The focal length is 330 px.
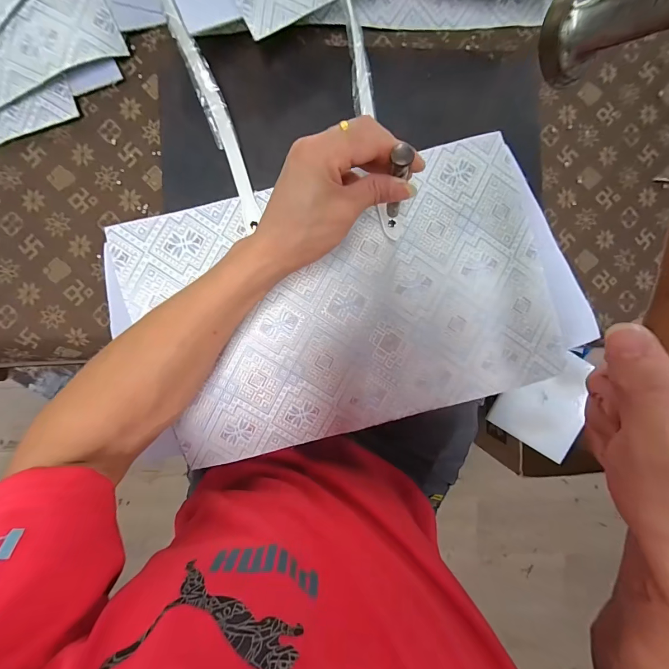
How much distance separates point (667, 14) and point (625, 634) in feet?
1.154

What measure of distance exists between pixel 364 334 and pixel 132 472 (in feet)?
3.438

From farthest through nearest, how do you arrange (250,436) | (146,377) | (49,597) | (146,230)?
(250,436)
(146,230)
(146,377)
(49,597)

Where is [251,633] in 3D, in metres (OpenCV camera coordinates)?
(-0.044, 0.159, 0.173)

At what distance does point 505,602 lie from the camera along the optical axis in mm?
1026

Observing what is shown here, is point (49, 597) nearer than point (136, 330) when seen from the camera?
Yes

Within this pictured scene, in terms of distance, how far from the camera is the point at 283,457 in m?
0.396

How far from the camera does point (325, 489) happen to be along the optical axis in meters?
0.345

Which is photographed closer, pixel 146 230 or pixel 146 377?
pixel 146 377

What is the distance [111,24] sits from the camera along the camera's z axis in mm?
316

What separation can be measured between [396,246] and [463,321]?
106 millimetres

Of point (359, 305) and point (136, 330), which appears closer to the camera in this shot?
point (136, 330)

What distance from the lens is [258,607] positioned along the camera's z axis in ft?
0.611

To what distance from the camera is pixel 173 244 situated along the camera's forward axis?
0.326 m

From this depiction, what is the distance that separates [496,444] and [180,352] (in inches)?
34.82

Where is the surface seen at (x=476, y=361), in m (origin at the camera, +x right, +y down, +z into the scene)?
(0.151, 0.028, 0.347)

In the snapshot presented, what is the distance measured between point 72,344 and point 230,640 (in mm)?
313

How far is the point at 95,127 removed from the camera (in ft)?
1.091

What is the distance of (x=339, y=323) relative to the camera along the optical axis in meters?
0.339

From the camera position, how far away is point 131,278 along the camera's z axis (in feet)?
1.047

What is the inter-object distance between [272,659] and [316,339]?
0.775 feet

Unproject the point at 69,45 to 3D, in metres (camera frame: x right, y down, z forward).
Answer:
(-0.250, -0.273, 0.308)

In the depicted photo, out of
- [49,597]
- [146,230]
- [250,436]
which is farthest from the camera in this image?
[250,436]
